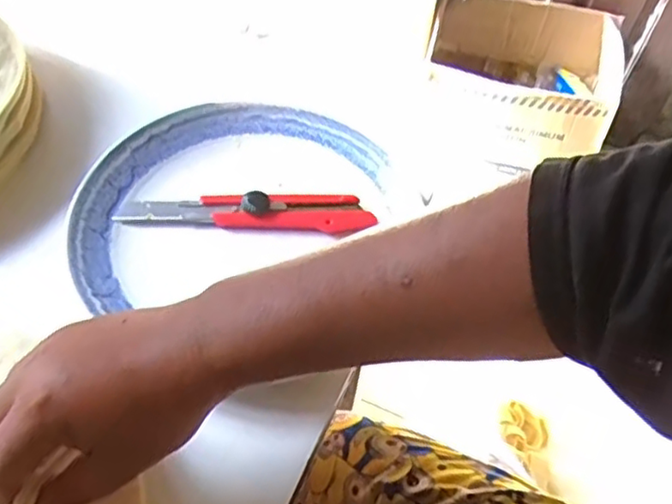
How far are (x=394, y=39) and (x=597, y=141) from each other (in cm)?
47.1

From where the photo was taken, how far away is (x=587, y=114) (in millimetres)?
1199

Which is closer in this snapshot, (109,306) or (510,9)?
(109,306)

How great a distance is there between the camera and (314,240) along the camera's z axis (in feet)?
1.685

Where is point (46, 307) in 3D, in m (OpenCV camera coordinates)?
(-0.195, 0.037, 0.452)

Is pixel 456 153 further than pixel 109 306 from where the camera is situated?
Yes

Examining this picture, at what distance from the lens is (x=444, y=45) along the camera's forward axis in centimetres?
153.0

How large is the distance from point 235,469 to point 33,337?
158mm

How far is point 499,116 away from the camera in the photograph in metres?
1.228

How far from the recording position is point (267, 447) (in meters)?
0.436

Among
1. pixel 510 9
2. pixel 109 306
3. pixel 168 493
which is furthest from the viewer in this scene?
pixel 510 9

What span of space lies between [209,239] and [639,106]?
1353 mm

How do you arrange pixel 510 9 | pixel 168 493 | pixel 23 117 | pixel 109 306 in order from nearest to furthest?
1. pixel 168 493
2. pixel 109 306
3. pixel 23 117
4. pixel 510 9

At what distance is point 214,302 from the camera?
0.331m

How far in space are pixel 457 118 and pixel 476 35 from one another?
0.313m

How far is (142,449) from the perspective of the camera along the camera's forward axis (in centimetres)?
31.8

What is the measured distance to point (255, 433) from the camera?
437mm

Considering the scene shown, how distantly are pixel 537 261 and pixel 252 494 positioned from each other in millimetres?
246

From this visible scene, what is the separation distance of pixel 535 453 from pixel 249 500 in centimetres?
75.0

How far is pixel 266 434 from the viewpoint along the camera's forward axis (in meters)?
0.439

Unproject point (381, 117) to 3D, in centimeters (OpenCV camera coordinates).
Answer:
(9.4, -27.5, 135.2)

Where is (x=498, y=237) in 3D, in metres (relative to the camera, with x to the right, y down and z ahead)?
(0.073, -0.007, 0.294)
